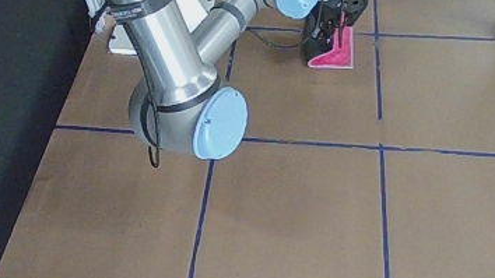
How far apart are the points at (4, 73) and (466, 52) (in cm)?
117.2
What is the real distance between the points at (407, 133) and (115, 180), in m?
0.702
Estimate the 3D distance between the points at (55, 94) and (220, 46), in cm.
69.3
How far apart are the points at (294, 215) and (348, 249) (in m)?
0.139
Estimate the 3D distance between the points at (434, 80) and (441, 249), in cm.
48.7
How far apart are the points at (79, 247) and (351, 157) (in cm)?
63.5
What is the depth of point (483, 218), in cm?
112.5
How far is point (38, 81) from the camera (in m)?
1.370
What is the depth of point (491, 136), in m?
1.260
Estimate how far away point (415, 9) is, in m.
1.526
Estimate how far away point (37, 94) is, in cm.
136.8
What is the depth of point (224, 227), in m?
1.115
